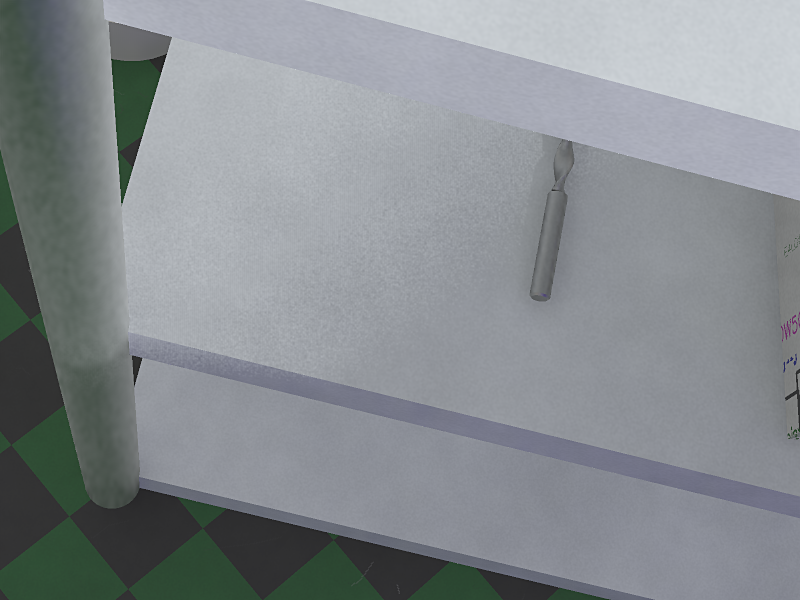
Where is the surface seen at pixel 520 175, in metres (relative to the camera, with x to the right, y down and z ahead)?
(0.028, -0.029, 0.349)

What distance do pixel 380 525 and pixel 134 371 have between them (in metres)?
0.098

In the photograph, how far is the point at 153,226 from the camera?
332 millimetres

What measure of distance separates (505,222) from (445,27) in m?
0.167

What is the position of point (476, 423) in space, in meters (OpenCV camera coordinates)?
(0.017, 0.028, 0.334)

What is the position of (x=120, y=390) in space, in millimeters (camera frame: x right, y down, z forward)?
(-66, 21, 354)

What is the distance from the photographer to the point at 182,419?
0.478m

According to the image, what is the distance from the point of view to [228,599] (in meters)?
0.480

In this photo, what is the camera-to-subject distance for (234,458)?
477 millimetres

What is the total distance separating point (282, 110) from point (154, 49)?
199 mm

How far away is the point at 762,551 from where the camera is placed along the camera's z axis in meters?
0.494

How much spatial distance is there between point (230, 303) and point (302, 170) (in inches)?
1.42

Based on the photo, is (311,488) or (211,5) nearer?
(211,5)

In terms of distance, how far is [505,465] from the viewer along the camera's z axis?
1.606 feet

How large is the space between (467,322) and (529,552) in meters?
0.167

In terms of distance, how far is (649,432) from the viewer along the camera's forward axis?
1.097 ft

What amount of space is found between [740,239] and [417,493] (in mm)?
168

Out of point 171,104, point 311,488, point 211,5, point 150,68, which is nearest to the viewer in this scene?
point 211,5

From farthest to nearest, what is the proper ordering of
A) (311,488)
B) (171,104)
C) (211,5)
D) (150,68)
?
(150,68)
(311,488)
(171,104)
(211,5)

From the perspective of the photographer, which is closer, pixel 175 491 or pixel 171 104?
pixel 171 104

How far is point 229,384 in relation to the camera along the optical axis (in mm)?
484

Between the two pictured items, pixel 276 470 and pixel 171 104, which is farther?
pixel 276 470

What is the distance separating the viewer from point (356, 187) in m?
0.342
